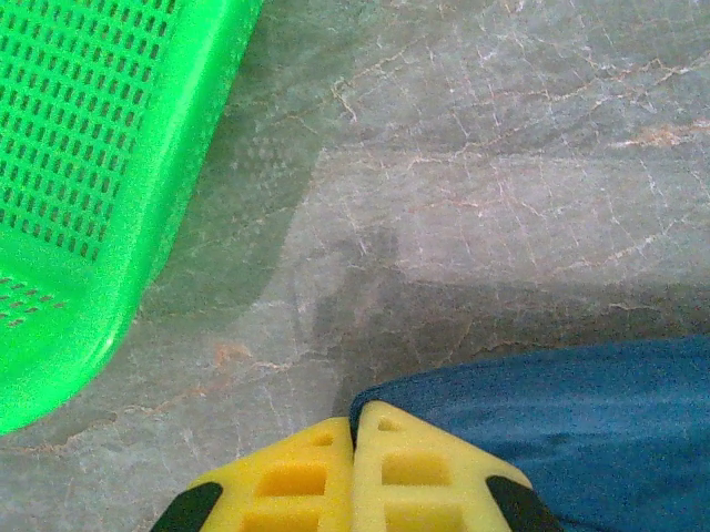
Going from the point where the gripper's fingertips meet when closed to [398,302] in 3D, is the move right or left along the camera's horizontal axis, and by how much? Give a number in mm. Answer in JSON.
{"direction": "right", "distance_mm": 23}

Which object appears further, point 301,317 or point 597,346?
point 301,317

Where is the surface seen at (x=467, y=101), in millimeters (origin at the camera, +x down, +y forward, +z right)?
(-81, 213, 58)

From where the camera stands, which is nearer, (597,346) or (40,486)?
(597,346)

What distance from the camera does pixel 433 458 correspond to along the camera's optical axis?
71 mm

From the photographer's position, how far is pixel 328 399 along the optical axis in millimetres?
221

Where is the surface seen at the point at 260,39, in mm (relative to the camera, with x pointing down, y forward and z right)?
(-114, 216, -45)

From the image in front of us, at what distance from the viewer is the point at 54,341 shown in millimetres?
127

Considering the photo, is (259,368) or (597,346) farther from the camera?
(259,368)

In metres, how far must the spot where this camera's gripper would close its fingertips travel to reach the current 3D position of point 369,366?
0.127

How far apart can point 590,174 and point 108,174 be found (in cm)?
23.7

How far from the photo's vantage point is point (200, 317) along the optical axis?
0.223 m

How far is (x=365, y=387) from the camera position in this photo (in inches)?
8.66

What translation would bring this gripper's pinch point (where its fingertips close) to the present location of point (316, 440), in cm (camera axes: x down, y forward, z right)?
(-0.3, -1.4, -0.7)

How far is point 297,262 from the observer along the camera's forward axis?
21.9cm

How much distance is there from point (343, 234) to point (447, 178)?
58 millimetres

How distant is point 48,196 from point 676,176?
0.311 m

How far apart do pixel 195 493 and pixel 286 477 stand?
1.6cm

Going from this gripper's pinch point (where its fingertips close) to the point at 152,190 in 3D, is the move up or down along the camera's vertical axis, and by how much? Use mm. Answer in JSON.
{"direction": "up", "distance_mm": 56}

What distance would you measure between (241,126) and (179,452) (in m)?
0.171

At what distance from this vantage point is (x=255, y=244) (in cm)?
22.0

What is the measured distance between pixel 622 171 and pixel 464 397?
13.5 centimetres

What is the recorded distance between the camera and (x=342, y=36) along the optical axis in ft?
0.704

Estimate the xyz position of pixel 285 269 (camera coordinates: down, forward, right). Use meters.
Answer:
(0.001, 0.220, -0.032)

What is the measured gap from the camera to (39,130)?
0.713 ft
